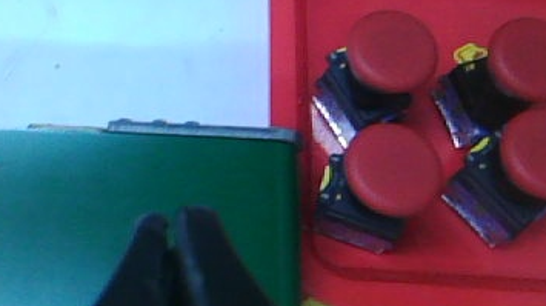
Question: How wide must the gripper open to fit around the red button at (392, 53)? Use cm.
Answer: 3.6

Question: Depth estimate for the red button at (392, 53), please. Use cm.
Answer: 31.5

